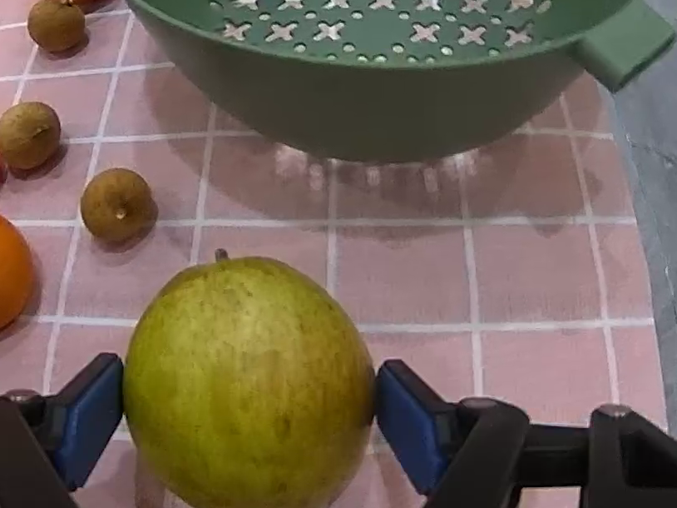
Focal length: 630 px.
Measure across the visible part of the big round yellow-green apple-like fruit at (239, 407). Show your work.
Real size ≈ 5.2 cm
Endpoints: (180, 499), (319, 286)
Size in pixels = √((319 − 180)² + (499 − 286)²) = 254 px
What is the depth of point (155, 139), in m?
0.244
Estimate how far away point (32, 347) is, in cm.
20.8
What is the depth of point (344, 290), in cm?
20.3
